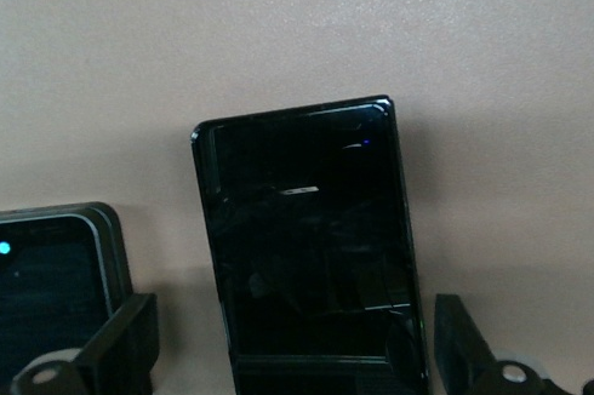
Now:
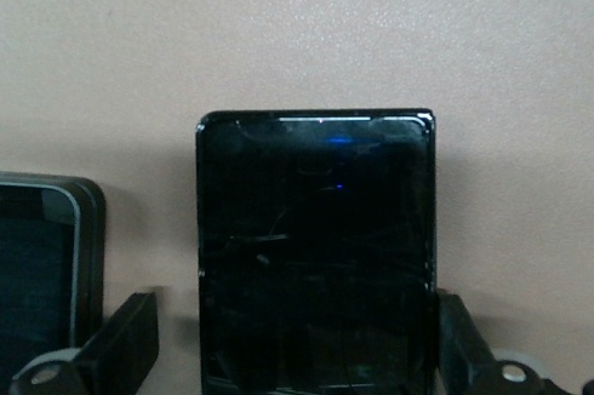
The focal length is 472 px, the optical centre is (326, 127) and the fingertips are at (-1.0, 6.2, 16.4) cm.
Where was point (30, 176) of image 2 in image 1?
[53, 208]
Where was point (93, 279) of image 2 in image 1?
[122, 282]
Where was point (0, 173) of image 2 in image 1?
[30, 210]
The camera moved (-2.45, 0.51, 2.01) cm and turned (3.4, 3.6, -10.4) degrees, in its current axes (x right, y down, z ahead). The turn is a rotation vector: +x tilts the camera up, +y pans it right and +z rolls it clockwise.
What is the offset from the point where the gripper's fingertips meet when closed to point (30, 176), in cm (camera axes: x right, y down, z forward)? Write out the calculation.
In image 1: (53, 208)
Lens distortion: small
Without the rotation = (53, 208) rotated by (-3.4, -3.6, 10.4) degrees = (-4, 185)
Shift in x = -4 - 30 = -34 px
Pixels from centre = -4 - 326 = -330 px
Depth = (focal length * move right - pixels from centre * move ahead) / shift = (472 * (-2.45) - (-330) * 2.01) / (-34) = (-1156.4 - (-663.3)) / (-34) = -493.1 / (-34) = 14.5 cm
Right of the camera = (x - centre x) * depth / focal length = (30 - 326) * 14.5 / 472 = -9.1 cm
Down from the camera = (y - centre y) * depth / focal length = (176 - 127) * 14.5 / 472 = 1.5 cm
From the fingertips = (right, down, depth) - fingertips = (-9.1, 1.5, 14.5) - (-1.0, 6.2, 16.4) = (-8.1, -4.7, -1.9) cm
If I closed now, would that point be between the fingertips? no
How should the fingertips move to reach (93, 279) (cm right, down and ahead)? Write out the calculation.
In image 1: (122, 282)
Lens distortion: small
Without the rotation = (122, 282) rotated by (-3.4, -3.6, 10.4) degrees = (53, 274)
Shift in x = 53 - 93 = -40 px
Pixels from centre = 53 - 326 = -273 px
Depth = (focal length * move right - pixels from centre * move ahead) / shift = (472 * (-2.45) - (-273) * 2.01) / (-40) = (-1156.4 - (-548.73)) / (-40) = -607.67 / (-40) = 15.2 cm
Right of the camera = (x - centre x) * depth / focal length = (93 - 326) * 15.2 / 472 = -7.5 cm
Down from the camera = (y - centre y) * depth / focal length = (279 - 127) * 15.2 / 472 = 4.9 cm
From the fingertips = (right, down, depth) - fingertips = (-7.5, 4.9, 15.2) - (-1.0, 6.2, 16.4) = (-6.5, -1.3, -1.2) cm
If I closed now, would that point be between the fingertips? no
